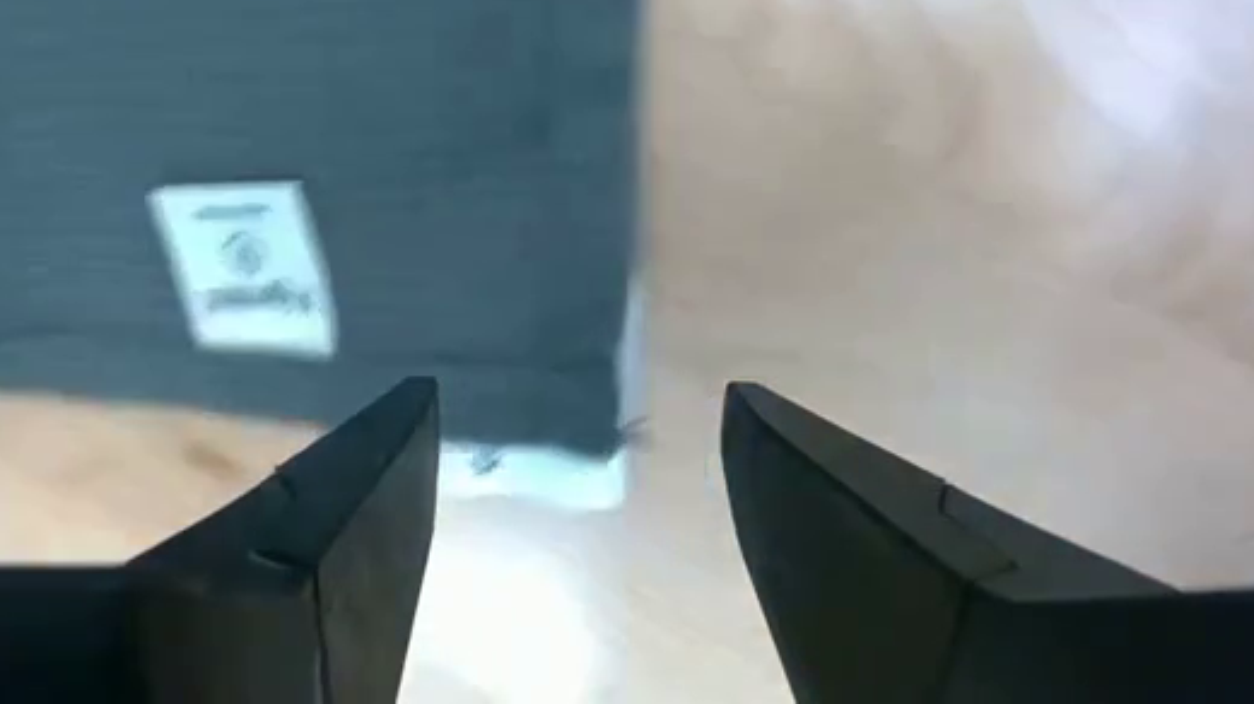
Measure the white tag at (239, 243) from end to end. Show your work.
Actual size ≈ 3.1 cm
Edge pixels: (227, 184), (264, 354)
Size in the image = √((264 - 227)² + (354 - 184)²) = 174 px
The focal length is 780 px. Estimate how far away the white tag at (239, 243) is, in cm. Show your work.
Depth = focal length · actual size / size in the image = 780 · 3.1 / 174 = 13.9 cm
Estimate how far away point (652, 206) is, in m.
0.117
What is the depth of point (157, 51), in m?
0.117
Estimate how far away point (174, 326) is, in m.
0.138
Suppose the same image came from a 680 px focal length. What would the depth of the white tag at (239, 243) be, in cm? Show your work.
Depth = focal length · actual size / size in the image = 680 · 3.1 / 174 = 12.1 cm
